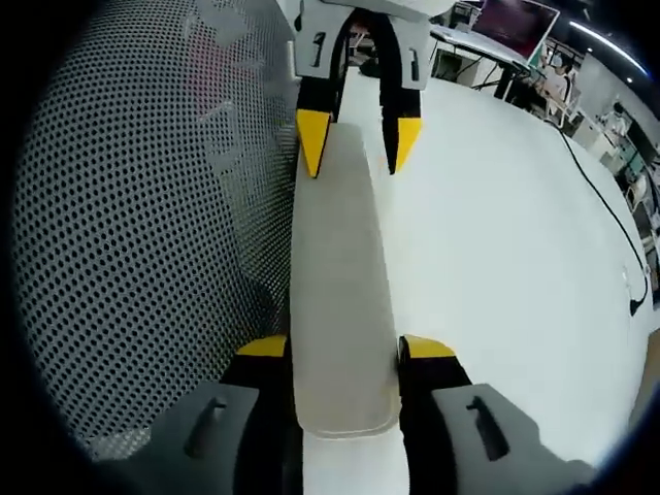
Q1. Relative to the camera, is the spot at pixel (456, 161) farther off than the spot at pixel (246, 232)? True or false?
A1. true

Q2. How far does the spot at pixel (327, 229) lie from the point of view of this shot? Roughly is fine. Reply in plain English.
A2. That's 13 centimetres.

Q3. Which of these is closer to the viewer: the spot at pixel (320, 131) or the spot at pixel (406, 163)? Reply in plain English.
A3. Looks like the spot at pixel (320, 131).

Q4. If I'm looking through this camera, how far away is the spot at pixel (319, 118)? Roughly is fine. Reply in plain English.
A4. Roughly 12 centimetres from the viewpoint.

